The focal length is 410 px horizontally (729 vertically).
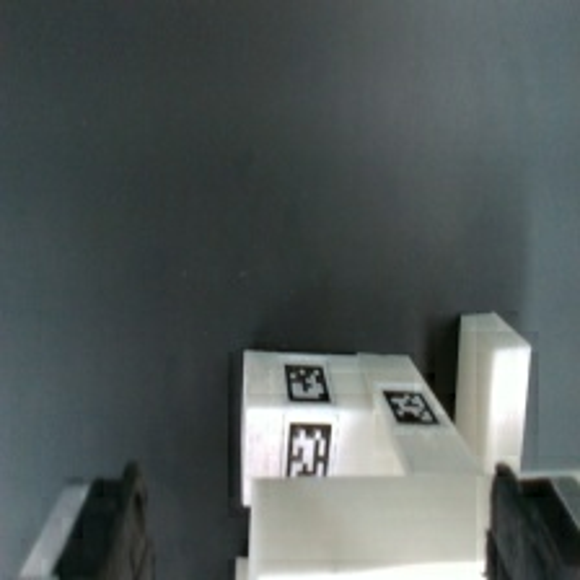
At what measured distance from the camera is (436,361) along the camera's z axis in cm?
22.5

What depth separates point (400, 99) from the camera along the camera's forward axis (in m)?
0.20

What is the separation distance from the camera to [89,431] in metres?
0.20

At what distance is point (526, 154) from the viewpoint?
21.5cm

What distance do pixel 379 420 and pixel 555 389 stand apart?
0.13 metres

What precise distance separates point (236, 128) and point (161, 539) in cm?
12.7

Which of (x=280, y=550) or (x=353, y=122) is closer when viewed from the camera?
(x=280, y=550)

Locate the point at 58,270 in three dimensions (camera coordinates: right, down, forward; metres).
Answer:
(-0.109, -0.004, 0.190)

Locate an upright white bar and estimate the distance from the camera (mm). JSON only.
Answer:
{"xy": [493, 389], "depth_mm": 199}

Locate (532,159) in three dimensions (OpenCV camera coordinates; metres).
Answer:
(0.125, -0.037, 0.216)

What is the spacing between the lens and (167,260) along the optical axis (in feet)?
0.64

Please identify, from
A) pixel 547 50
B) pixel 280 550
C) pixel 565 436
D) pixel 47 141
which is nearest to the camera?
pixel 280 550

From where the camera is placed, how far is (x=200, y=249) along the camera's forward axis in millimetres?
198

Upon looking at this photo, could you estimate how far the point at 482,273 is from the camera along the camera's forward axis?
221mm

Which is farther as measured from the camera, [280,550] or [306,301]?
[306,301]

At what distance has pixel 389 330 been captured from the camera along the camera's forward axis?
21.9 cm

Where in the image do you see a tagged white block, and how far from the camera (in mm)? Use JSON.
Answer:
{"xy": [324, 415], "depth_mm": 186}

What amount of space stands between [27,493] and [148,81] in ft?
0.43

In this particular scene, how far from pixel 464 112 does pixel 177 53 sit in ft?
0.46
